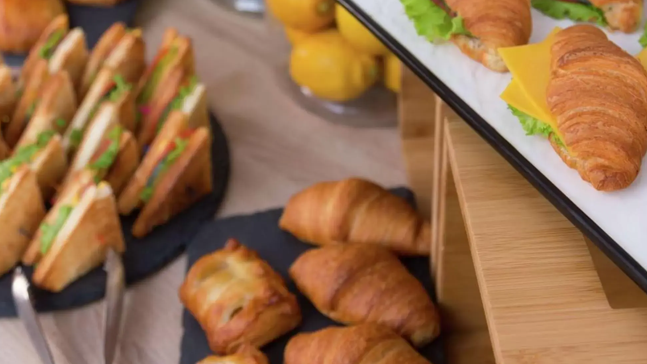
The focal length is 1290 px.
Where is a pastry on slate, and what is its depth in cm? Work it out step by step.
Position in the image: (366, 288)
Edges: (294, 261), (437, 320)
Span in the image = √((437 − 294)² + (320 − 261)²) = 155 px
Actual span ≈ 10.9 cm
Distance = focal length × actual span / span in the image = 1290 × 10.9 / 155 = 90.7 cm
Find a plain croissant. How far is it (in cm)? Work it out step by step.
Position in the image: (355, 218)
Edges: (287, 206), (430, 232)
Span in the image = √((430 − 287)² + (232 − 206)²) = 145 px
Actual span ≈ 10.9 cm
Distance = focal length × actual span / span in the image = 1290 × 10.9 / 145 = 97.0 cm
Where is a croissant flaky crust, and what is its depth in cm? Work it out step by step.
Position in the image: (598, 106)
Edges: (580, 25), (618, 188)
Span in the image = √((618 − 580)² + (188 − 25)²) = 167 px
Actual span ≈ 10.0 cm
Distance = focal length × actual span / span in the image = 1290 × 10.0 / 167 = 77.2 cm
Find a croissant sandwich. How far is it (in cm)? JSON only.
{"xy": [467, 0], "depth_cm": 86.3}
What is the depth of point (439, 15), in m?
0.869
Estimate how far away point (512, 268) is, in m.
0.753
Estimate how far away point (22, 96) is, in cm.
109.4
